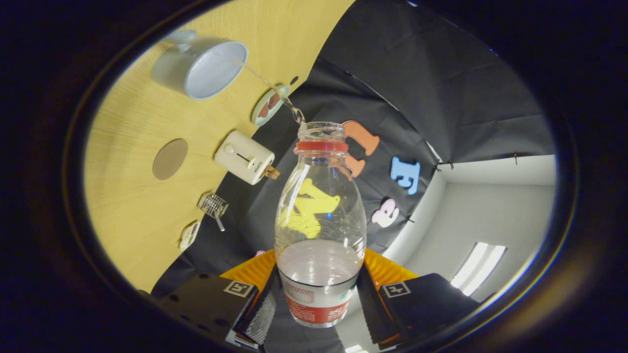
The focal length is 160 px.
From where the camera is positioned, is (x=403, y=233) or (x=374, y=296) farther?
(x=403, y=233)

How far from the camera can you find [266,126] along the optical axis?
2.446 feet

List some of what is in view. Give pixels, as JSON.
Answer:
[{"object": "table", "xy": [132, 197]}, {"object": "clear bottle", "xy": [320, 221]}]

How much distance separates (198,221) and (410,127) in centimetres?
145.2

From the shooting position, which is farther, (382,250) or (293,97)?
(382,250)

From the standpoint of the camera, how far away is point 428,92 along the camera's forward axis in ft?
2.111

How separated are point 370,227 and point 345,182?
1178 millimetres

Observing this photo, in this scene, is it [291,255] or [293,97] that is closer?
[291,255]

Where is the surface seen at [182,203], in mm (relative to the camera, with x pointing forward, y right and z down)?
(334, -368, 80)

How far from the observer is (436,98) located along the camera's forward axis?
643 millimetres

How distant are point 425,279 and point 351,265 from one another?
46 mm

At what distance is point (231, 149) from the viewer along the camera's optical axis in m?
0.397

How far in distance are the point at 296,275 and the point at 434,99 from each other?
111.7 cm

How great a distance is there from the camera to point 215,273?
29.73 inches

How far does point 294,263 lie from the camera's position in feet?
0.261

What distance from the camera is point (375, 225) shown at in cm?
111.5

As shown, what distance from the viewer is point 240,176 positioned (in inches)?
16.86

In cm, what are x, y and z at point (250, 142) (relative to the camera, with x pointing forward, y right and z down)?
(42.6, -18.0, -11.1)
